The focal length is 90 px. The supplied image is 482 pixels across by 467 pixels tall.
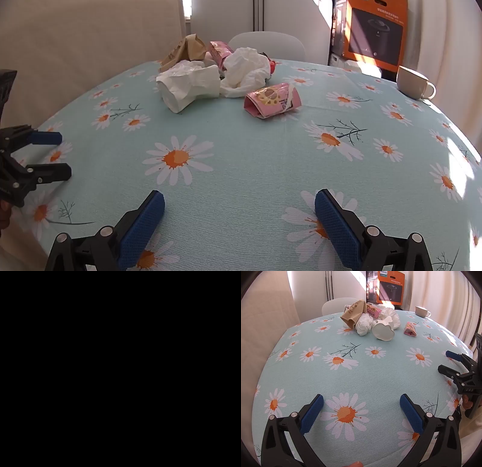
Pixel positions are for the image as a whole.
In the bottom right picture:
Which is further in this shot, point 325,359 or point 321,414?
point 325,359

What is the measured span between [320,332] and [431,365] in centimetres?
31.8

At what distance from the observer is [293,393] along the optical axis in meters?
0.12

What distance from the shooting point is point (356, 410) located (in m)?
0.11

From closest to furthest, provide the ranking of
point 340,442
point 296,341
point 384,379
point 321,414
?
1. point 340,442
2. point 321,414
3. point 384,379
4. point 296,341

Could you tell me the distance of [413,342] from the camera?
220mm

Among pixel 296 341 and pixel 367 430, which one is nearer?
pixel 367 430

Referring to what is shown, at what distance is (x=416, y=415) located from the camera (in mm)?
67

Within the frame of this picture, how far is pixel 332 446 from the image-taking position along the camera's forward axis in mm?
74

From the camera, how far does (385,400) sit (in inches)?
4.53

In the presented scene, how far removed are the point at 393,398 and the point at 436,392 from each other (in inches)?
3.33

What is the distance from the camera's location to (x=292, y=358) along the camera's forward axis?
180 millimetres

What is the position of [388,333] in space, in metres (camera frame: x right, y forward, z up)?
(0.062, 0.195, 0.081)

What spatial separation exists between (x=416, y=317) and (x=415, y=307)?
12.2cm

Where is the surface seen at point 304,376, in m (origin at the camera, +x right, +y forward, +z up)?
(-0.100, 0.143, -0.012)

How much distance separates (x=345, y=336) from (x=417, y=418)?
23.3cm

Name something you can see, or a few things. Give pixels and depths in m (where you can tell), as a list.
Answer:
- brown paper bag [353, 312]: 0.223 m
- pink wrapper [374, 311]: 0.254 m
- white chair [337, 305]: 0.722 m
- folded pink snack packet [410, 329]: 0.231 m
- orange appliance box [391, 287]
- tablecloth [361, 373]: 0.146 m

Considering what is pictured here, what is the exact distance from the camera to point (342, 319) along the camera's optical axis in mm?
236
